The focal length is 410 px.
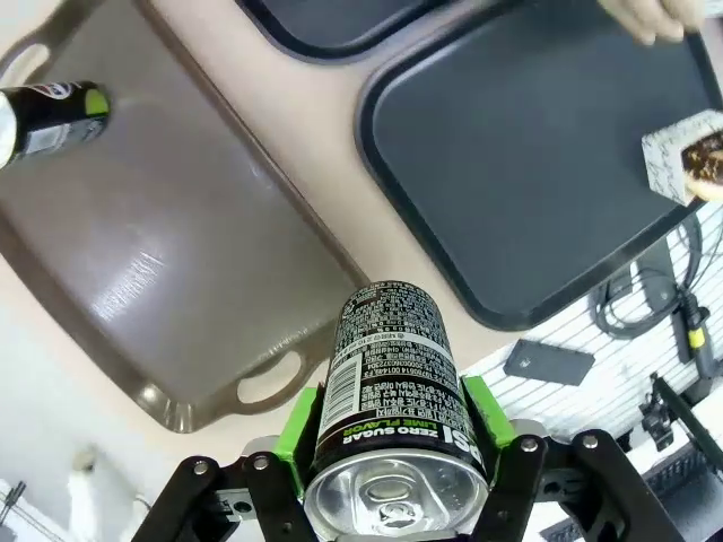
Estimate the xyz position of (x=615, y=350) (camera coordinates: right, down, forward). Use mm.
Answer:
(415, 99, 601)

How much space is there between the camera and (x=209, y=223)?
12.44 inches

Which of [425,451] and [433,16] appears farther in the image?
[433,16]

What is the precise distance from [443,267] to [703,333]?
57.7 cm

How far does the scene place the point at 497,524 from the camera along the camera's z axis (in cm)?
6.9

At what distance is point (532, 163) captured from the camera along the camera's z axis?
30.5 centimetres

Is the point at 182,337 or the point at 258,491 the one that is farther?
the point at 182,337

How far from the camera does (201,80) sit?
26.2cm

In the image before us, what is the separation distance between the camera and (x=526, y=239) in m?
0.338

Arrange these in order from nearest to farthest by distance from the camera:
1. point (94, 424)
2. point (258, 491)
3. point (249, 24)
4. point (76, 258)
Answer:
point (258, 491), point (249, 24), point (76, 258), point (94, 424)

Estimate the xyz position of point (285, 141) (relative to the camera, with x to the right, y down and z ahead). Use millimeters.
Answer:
(-64, -114, 292)

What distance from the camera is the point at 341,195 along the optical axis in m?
0.315

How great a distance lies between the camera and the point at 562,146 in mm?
298

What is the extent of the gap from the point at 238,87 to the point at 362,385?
0.845 feet

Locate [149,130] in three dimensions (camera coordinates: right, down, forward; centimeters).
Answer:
(-17.5, -12.9, 27.5)

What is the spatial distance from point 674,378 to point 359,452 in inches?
33.80

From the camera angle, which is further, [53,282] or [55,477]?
[55,477]

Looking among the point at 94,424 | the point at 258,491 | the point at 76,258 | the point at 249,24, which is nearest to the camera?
the point at 258,491

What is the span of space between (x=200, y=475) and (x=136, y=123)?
295 mm

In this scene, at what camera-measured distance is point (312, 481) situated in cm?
9.4

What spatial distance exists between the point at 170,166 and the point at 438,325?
25.7 cm

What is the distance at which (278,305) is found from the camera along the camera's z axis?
355 mm
